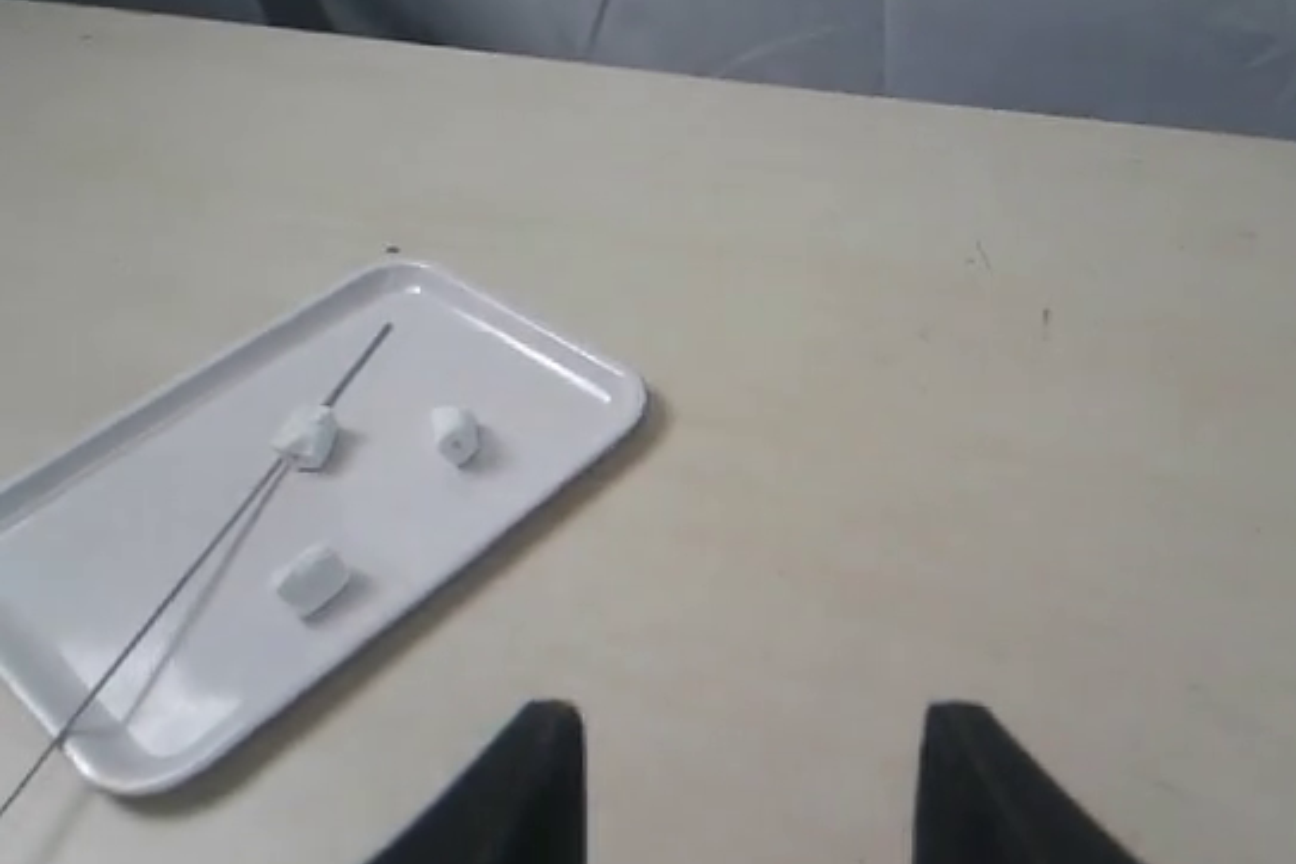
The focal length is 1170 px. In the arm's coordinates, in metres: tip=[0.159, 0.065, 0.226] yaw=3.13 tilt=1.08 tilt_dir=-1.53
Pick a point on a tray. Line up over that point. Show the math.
Tray: pixel (144, 597)
Going straight down, the gripper lands: below the picture
Error right in the picture ≈ -0.268 m
Error up in the picture ≈ 0.222 m
Picture right, in the arm's axes = (cos(yaw), sin(yaw)) = (cos(3.13), sin(3.13)) = (-1.000, 0.012)
Picture up, in the arm's axes = (-sin(yaw), cos(yaw)) = (-0.012, -1.000)
Move = error right × picture right + error up × picture up = -0.268 × (-1.000, 0.012) + 0.222 × (-0.012, -1.000) = (0.265, -0.225) m
Goal = tip + move = (0.159, 0.065) + (0.265, -0.225) = (0.424, -0.160) m
Distance to move = √(0.265² + (-0.225)²) = 0.348 m
Lined up already (within 0.02 m)? 0.348 ≥ 0.02, so no
